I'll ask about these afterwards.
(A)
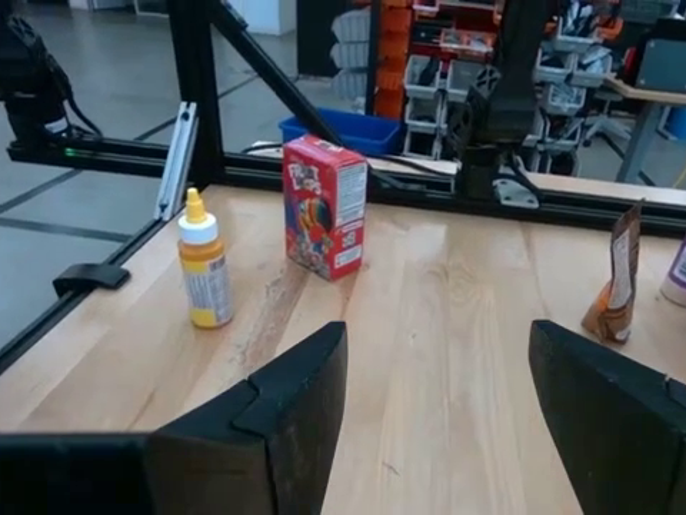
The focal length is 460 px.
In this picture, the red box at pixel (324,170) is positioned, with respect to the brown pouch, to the left.
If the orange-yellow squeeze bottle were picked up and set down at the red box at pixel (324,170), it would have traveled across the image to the right.
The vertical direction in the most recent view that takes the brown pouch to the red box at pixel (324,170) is up.
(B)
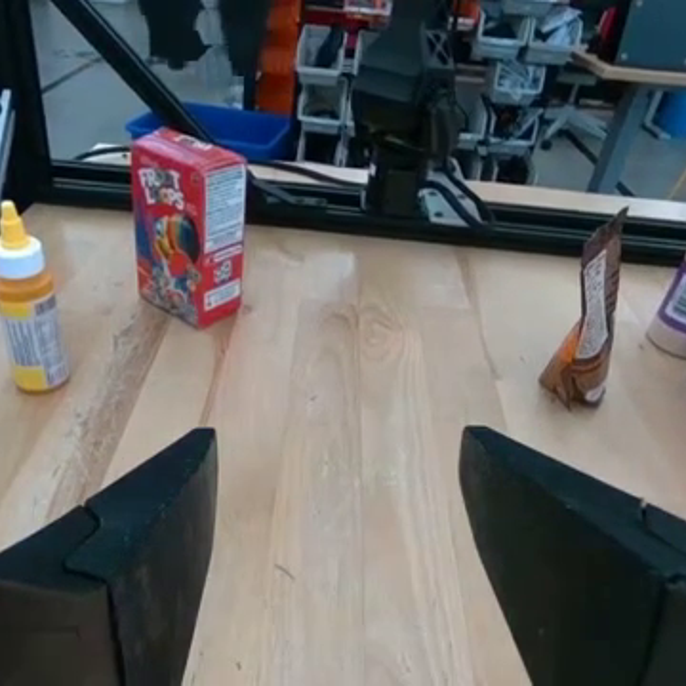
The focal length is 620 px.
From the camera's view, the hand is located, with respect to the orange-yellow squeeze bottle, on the right.
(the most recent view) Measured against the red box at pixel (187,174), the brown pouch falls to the right in the image.
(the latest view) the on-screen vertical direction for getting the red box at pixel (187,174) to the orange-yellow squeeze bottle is down
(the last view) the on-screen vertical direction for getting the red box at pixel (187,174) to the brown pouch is down
